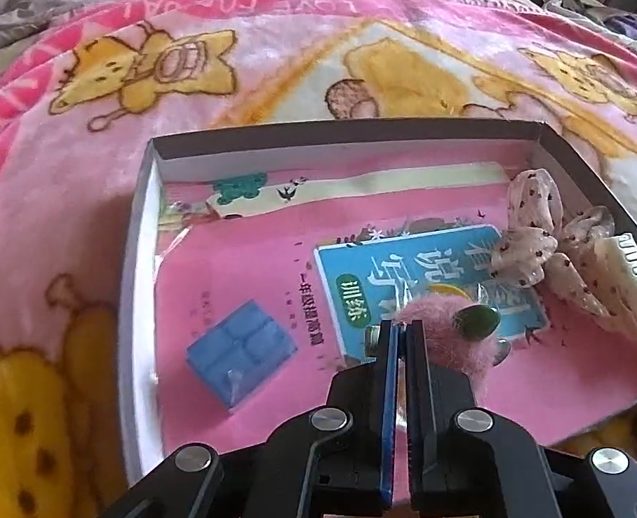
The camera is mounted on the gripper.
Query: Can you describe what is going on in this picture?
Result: A black two-jawed gripper reaches over a shallow box with a pink printed base, which rests on a colourful blanket with cartoon animals. Inside the box are a small blue square object, a fuzzy pink item with green parts, and a pale spotted fabric bow.
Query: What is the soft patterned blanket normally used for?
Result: It is normally used to keep a person warm, such as in bed.
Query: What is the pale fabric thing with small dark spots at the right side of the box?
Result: A spotted fabric bow
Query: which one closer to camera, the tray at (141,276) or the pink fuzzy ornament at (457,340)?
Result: the pink fuzzy ornament
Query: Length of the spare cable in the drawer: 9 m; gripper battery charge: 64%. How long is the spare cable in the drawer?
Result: The spare cable in the drawer is 9 m long.
